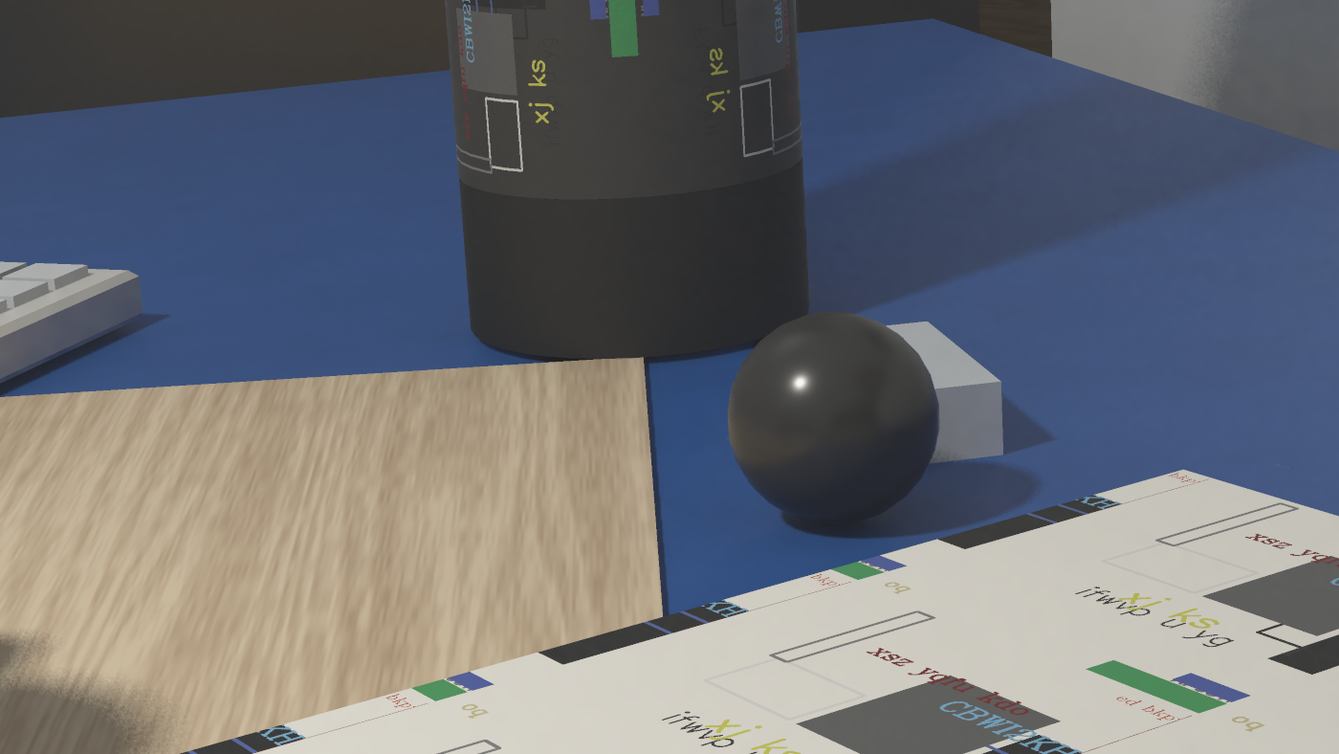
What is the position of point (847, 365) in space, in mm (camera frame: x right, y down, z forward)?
(35, -2, 595)

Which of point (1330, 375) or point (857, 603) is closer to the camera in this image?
point (857, 603)

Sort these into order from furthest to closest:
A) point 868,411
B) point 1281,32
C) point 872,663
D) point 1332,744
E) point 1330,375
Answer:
point 1281,32
point 1330,375
point 868,411
point 872,663
point 1332,744

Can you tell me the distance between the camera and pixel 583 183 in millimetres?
735

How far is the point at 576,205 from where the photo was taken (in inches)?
29.04

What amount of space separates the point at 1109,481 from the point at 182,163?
49.5 centimetres

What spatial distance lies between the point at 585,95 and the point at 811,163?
0.847ft

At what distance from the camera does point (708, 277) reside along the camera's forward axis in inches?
29.31

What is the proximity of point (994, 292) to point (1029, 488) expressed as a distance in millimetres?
172

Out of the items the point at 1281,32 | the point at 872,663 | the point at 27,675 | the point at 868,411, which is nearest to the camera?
the point at 872,663

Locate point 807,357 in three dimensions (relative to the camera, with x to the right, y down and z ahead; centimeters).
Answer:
(2.7, -0.4, 59.7)

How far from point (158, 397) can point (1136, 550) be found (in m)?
0.315

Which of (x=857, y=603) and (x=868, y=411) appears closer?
(x=857, y=603)

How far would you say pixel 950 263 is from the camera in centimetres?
83.2

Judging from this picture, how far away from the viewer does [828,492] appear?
0.598 meters

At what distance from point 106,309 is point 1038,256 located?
25.2cm

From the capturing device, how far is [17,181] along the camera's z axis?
102.9cm

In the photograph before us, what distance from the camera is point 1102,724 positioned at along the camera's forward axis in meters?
0.422

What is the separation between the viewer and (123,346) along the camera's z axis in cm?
79.5

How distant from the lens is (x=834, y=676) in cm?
44.6

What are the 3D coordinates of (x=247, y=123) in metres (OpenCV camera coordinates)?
(-0.154, -0.092, 1.111)

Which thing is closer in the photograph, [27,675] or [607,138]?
[27,675]

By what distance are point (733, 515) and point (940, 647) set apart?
17.3 cm
